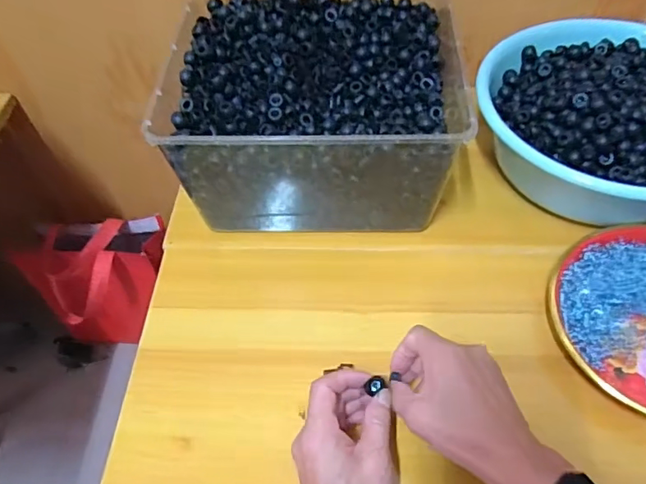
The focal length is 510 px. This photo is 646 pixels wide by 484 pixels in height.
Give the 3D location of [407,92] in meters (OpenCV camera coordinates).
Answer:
(0.093, -0.158, 0.581)

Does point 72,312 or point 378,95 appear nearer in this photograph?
point 378,95

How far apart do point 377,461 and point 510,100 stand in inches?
17.19

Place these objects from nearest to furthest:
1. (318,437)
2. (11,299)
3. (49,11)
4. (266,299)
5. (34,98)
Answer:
(318,437), (266,299), (49,11), (34,98), (11,299)

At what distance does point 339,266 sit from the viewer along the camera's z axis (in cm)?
58.7

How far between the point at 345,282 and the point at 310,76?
0.760ft

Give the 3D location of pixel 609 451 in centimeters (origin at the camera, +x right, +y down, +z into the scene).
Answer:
(26.0, 19.1, 43.2)

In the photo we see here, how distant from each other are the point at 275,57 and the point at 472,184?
0.266 m

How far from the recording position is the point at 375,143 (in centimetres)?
49.2

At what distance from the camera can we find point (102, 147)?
32.99 inches

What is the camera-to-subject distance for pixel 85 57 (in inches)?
28.61

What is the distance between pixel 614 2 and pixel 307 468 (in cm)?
64.8

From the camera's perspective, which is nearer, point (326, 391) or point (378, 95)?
point (326, 391)

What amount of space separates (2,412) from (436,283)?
2.914 ft

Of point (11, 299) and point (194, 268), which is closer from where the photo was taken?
point (194, 268)

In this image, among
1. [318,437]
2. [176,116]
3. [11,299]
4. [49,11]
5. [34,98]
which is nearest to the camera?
[318,437]

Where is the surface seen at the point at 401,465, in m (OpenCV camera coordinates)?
(0.068, 0.192, 0.409)

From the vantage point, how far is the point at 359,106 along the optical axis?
0.581 m

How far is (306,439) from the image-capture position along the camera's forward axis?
35.5 cm

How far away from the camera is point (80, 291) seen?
811 mm

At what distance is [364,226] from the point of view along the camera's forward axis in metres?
0.589

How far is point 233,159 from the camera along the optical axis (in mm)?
500

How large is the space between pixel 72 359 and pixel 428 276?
83.4 centimetres
